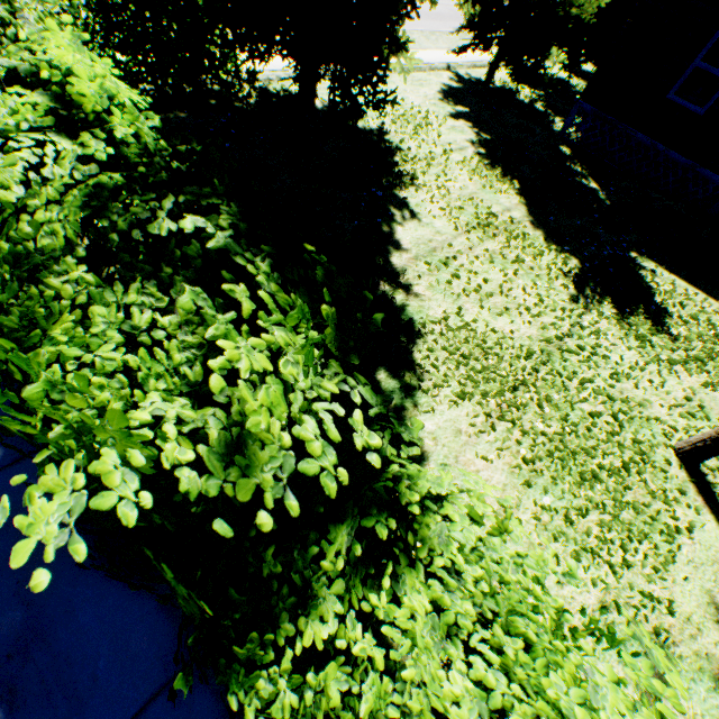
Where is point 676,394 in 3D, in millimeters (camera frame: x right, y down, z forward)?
(5135, 573, 5816)

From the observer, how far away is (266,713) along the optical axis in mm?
1362

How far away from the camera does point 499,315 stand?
5.89 metres

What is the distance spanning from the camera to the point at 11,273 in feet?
5.00

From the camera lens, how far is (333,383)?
1.52 m

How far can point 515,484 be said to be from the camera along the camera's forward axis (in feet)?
13.7

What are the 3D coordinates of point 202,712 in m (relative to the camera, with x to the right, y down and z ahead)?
(-1.10, 2.48, 2.53)

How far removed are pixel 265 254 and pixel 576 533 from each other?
4.42m

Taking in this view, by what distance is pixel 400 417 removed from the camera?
4.39m

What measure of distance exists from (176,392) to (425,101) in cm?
1262

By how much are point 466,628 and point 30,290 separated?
2352 millimetres

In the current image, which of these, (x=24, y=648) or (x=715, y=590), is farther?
(x=715, y=590)

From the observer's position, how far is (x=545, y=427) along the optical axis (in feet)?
15.8

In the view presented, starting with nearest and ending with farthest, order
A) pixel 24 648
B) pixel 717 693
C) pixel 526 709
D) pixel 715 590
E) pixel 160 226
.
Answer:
pixel 526 709
pixel 160 226
pixel 24 648
pixel 717 693
pixel 715 590

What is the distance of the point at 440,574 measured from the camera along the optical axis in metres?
1.62

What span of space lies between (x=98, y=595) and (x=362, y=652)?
8.23 feet

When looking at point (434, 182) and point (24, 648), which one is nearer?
point (24, 648)

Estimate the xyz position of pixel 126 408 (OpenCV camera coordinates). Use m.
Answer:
(-0.86, 0.18, 1.33)

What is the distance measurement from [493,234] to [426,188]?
1830 mm

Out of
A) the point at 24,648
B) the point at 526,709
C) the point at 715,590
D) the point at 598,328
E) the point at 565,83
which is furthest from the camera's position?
the point at 565,83

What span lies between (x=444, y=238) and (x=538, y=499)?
4786 millimetres

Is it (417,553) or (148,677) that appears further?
(148,677)

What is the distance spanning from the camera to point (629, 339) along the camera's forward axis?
20.9 feet
